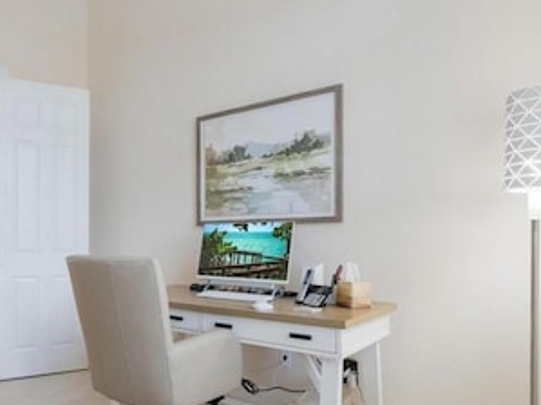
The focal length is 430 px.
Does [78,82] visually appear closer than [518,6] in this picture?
No

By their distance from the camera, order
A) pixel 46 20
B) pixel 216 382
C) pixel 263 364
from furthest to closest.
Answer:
1. pixel 46 20
2. pixel 263 364
3. pixel 216 382

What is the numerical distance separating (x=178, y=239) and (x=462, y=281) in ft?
5.79

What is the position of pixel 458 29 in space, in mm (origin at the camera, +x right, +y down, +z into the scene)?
(839, -831, 2527)

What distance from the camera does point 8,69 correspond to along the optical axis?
3.11 metres

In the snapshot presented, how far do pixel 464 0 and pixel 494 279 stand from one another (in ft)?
4.46

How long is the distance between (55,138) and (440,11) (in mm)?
2685

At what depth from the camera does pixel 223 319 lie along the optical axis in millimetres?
2108

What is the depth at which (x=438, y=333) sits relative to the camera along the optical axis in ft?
8.06

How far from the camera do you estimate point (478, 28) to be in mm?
2492

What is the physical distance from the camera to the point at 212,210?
3029mm

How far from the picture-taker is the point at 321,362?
76.6 inches

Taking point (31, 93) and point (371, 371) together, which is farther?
point (31, 93)

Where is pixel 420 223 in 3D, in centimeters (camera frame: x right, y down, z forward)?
(70, 12, 252)

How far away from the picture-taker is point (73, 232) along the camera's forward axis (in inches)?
129

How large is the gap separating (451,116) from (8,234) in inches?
116

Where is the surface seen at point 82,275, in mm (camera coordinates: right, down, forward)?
(-853, 331, 1760)

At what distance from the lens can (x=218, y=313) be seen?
2102 mm

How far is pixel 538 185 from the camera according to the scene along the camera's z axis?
78.1 inches

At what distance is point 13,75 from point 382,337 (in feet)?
10.7

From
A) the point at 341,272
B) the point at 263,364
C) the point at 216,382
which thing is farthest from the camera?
the point at 263,364

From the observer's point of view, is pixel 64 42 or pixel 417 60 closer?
pixel 417 60

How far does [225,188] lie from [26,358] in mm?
2049
